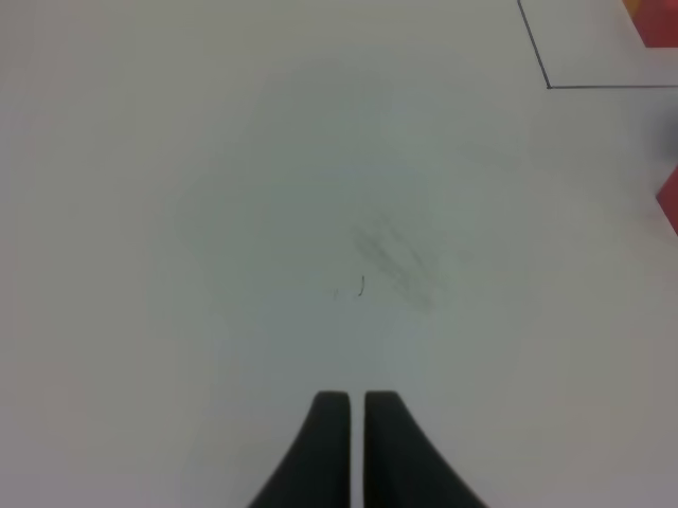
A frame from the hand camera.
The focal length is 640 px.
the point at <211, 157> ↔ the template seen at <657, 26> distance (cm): 37
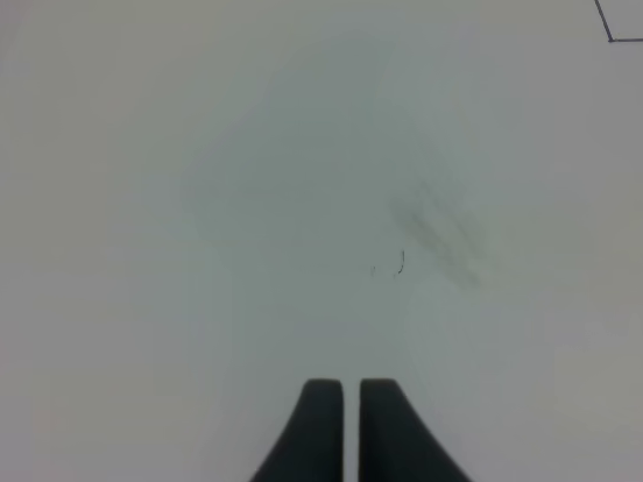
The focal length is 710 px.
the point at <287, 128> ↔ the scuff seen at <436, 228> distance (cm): 11
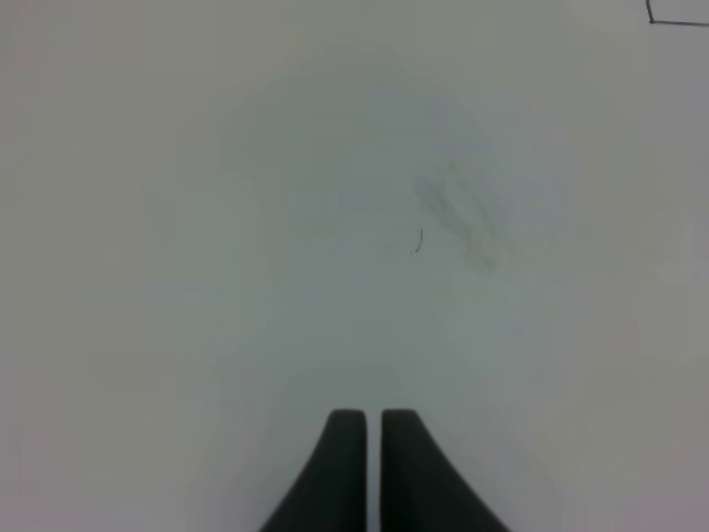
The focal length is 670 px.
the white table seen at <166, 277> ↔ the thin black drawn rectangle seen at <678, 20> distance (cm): 37
